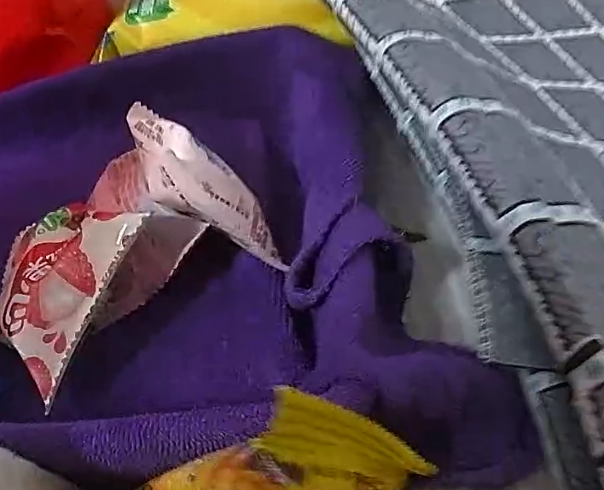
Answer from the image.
- Can you measure the spot at (x=380, y=254) to the spot at (x=498, y=232)?
A. 0.031 metres
B. 0.016 metres
C. 0.059 metres
D. 0.111 metres
- A
- Is the spot at (x=513, y=319) farther from the camera than the spot at (x=305, y=158), or is it the other way around?
A. the spot at (x=305, y=158)
B. the spot at (x=513, y=319)
- A
- Does the spot at (x=99, y=208) appear deeper in the image than the spot at (x=500, y=151)?
A. No
B. Yes
- B
- Taking depth into account, what's the distance between the spot at (x=305, y=158) and the spot at (x=500, y=151)?
A. 0.063 metres
B. 0.091 metres
C. 0.030 metres
D. 0.043 metres
- A
- please estimate depth for the spot at (x=380, y=254)
A. 0.135 metres
B. 0.095 metres
- A
- I'm checking: the spot at (x=498, y=232) further than 0.05 metres from the camera?
A. No
B. Yes
- B
